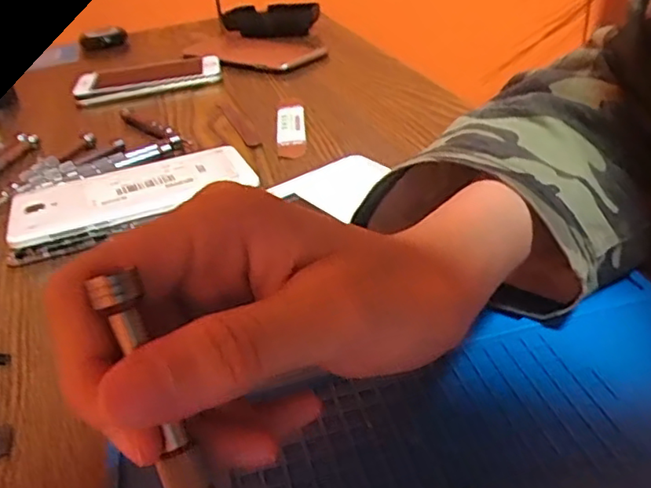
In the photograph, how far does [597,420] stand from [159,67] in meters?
0.54

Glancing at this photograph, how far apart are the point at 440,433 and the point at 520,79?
0.19 meters

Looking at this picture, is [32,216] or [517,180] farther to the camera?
[32,216]

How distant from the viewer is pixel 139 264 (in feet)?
0.47

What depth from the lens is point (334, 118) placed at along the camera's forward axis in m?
0.48

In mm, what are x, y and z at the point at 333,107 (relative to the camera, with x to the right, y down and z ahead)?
(6, -111, 504)

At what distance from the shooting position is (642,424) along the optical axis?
0.21 meters

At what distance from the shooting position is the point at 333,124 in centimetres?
47.1

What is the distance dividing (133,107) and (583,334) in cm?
46.7

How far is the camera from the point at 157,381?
0.12 metres

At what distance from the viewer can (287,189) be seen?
1.235ft

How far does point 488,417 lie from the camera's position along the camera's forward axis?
0.724 feet

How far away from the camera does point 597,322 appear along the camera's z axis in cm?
25.4

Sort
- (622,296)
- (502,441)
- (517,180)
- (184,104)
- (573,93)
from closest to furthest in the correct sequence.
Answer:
(502,441), (517,180), (622,296), (573,93), (184,104)

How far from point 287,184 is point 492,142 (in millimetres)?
148

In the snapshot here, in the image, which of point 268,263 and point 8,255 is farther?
point 8,255

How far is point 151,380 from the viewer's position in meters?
0.12

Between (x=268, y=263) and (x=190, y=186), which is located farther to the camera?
(x=190, y=186)

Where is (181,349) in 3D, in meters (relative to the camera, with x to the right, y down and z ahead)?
(-0.030, 0.022, 0.128)

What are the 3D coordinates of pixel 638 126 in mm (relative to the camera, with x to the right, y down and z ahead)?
(142, -53, 281)

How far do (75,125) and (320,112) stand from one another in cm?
24.7

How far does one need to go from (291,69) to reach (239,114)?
0.325 feet

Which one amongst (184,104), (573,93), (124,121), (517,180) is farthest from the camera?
(184,104)
